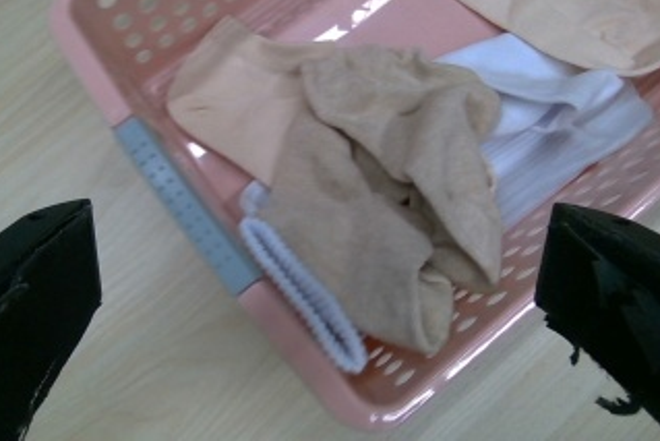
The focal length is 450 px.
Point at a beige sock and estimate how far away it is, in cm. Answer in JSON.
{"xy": [381, 212], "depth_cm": 19.0}
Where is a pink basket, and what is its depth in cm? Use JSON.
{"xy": [139, 11], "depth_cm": 21.8}
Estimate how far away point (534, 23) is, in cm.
25.6
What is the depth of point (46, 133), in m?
0.263
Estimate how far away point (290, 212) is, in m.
0.214
